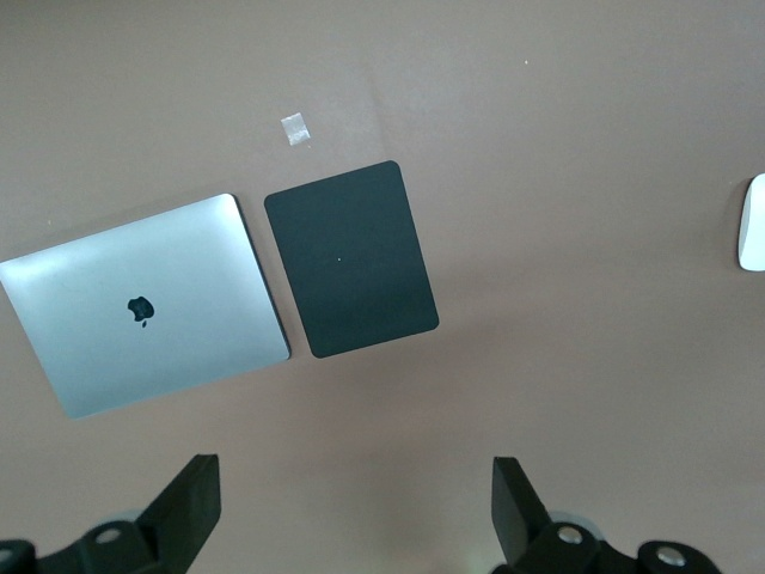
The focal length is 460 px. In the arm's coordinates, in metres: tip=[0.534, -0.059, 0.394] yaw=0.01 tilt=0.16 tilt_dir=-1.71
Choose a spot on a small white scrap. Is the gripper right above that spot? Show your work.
Small white scrap: at (293, 124)
Going straight down, the gripper lands at: (385, 264)
Gap right in the image ≈ -0.099 m
Gap up in the image ≈ 0.159 m
Image right, in the arm's axes = (cos(yaw), sin(yaw)) = (cos(0.01), sin(0.01)) = (1.000, 0.010)
Image up, in the arm's axes = (-sin(yaw), cos(yaw)) = (-0.010, 1.000)
Move = gap right · image right + gap up · image up = -0.099 · (1.000, 0.010) + 0.159 · (-0.010, 1.000) = (-0.101, 0.158) m
Goal = tip + move = (0.534, -0.059) + (-0.101, 0.158) = (0.433, 0.099) m
Distance to move = √((-0.101)² + 0.158²) = 0.188 m
Lined up (within 0.02 m)? 0.188 ≥ 0.02, so no
